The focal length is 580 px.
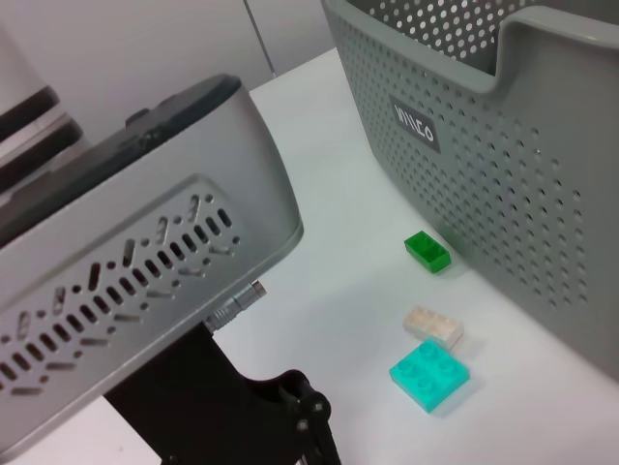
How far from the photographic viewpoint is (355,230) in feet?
1.470

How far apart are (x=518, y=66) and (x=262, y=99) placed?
0.501 metres

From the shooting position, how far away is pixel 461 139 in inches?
11.31

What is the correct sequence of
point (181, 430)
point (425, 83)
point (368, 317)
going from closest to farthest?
point (181, 430) < point (425, 83) < point (368, 317)

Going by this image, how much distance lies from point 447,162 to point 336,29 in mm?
136

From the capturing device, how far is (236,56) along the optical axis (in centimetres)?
76.5

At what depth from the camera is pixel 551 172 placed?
0.231 metres

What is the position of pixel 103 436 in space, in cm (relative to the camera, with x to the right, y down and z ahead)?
(-13.6, 12.9, 38.0)

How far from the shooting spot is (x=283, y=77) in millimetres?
705

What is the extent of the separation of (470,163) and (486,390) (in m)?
0.121

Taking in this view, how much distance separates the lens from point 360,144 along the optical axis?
53.4 centimetres

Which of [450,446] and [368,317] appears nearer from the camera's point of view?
[450,446]

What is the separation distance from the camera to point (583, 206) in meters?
0.225

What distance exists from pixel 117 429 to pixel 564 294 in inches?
11.11

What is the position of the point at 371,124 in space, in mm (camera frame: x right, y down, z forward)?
(42, -83, 438)

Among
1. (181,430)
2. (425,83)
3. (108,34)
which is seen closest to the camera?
(181,430)

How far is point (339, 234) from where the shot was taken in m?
0.450

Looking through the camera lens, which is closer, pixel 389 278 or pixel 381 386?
pixel 381 386

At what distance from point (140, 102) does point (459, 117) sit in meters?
0.580

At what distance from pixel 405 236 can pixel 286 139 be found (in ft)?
0.703

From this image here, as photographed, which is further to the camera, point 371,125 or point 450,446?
point 371,125

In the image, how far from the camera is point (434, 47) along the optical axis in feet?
1.716

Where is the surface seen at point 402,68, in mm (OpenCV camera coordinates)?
(46, -88, 308)
